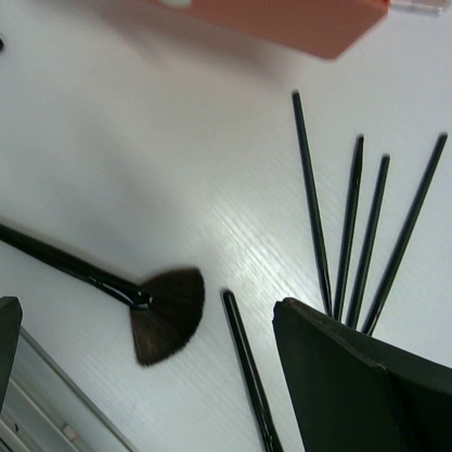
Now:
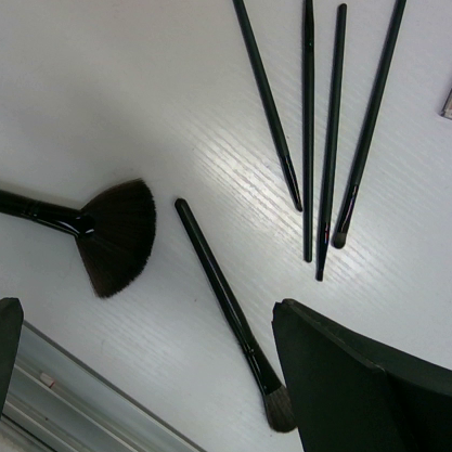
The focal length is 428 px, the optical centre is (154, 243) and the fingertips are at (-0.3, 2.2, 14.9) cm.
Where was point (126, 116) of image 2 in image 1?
[193, 212]
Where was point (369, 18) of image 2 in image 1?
[406, 170]
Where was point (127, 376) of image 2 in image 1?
[150, 442]
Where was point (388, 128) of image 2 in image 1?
[414, 260]
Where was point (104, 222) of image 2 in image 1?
[158, 299]
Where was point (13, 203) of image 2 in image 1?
[81, 268]
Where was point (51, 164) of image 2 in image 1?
[120, 241]
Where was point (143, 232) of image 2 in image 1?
[191, 314]
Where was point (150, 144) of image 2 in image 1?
[209, 239]
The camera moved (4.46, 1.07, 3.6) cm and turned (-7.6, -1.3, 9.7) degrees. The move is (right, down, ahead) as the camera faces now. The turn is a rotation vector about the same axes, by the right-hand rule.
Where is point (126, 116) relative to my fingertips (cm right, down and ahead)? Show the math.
Same point in image 1: (193, 212)
Lens distortion: small
Corrected for the turn = (193, 212) rotated by (7.6, 1.3, -9.7) degrees = (193, 147)
Shift in x = 193 - 126 = 67 px
Pixels from centre = 193 - 154 = 39 px
Depth = (focal length · move right - pixels from centre · move ahead) / shift = (428 · 4.46 - 39 · 3.6) / 67 = (1908.88 - 140.4) / 67 = 1768.48 / 67 = 26.4 cm
Right of the camera = (x - centre x) · depth / focal length = (126 - 154) · 26.4 / 428 = -1.7 cm
Down from the camera = (y - centre y) · depth / focal length = (116 - 243) · 26.4 / 428 = -7.8 cm
From the fingertips = (right, down, depth) - fingertips = (-1.7, -7.8, 26.4) - (-0.3, 2.2, 14.9) = (-1.4, -10.0, 11.5) cm
Between the fingers? no
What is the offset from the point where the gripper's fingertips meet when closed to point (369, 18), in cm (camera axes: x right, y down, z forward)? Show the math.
Same point in image 1: (406, 170)
Lens distortion: small
Corrected for the turn = (406, 170) rotated by (7.6, 1.3, -9.7) degrees = (408, 63)
Shift in y = 63 - 18 = 45 px
Pixels from centre = 63 - 243 = -180 px
Depth = (focal length · move down - pixels from centre · move ahead) / shift = (428 · 1.07 - (-180) · 3.6) / 45 = (457.96 - (-648)) / 45 = 1105.96 / 45 = 24.6 cm
Right of the camera ≈ 12.5 cm
Down from the camera ≈ -13.1 cm
From the fingertips = (right, down, depth) - fingertips = (12.5, -13.1, 24.6) - (-0.3, 2.2, 14.9) = (12.8, -15.3, 9.7) cm
Between the fingers? no
